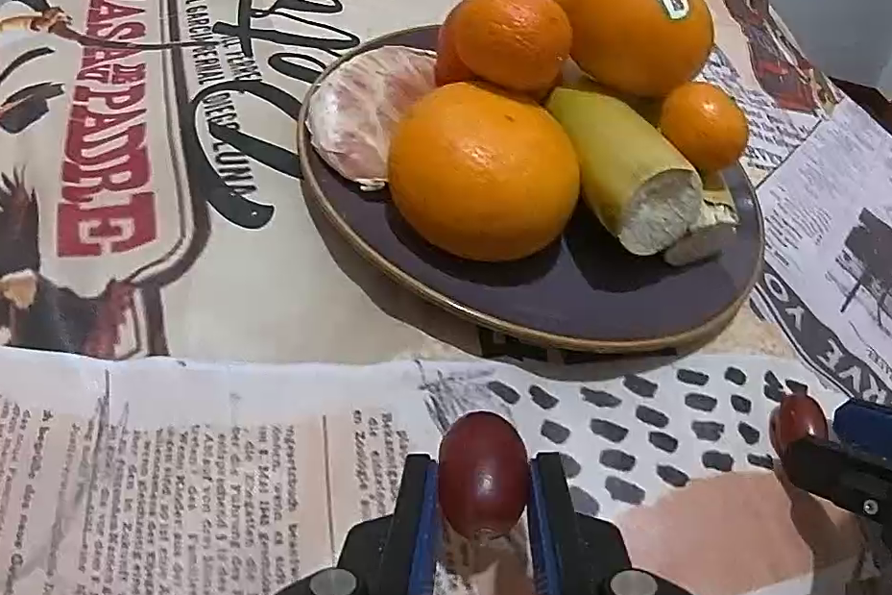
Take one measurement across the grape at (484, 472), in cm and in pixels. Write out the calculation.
True size: about 2.6 cm
Opposite edges: (484, 411), (484, 533)
Size in pixels = 533 - 411 = 122 px
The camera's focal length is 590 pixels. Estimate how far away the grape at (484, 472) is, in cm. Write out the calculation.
Distance from the camera = focal length * true size / size in pixels = 590 * 2.6 / 122 = 12.6 cm
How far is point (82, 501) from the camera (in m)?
0.13
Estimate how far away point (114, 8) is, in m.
0.27
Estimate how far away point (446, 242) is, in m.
0.18
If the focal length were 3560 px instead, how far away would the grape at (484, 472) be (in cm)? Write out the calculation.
Distance from the camera = focal length * true size / size in pixels = 3560 * 2.6 / 122 = 75.9 cm
